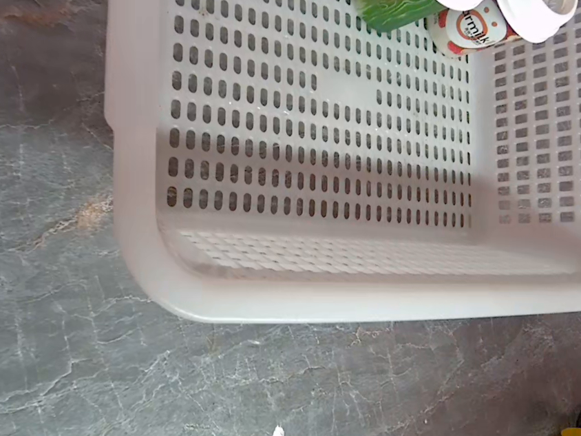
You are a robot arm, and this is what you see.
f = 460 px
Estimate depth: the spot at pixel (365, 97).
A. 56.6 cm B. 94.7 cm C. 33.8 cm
C.
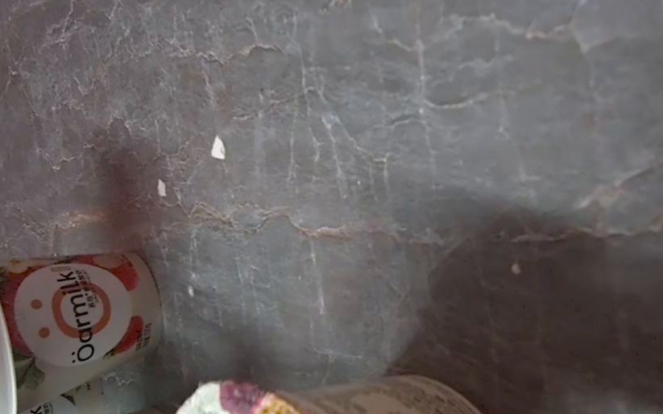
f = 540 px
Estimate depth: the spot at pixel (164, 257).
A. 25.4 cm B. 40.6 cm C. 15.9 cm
A.
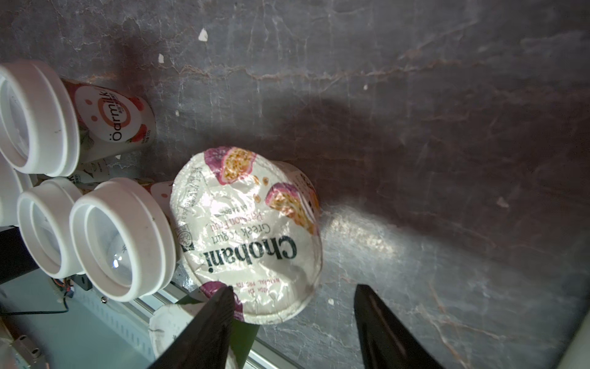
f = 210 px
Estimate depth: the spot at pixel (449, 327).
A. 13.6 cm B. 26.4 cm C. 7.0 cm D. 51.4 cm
A.
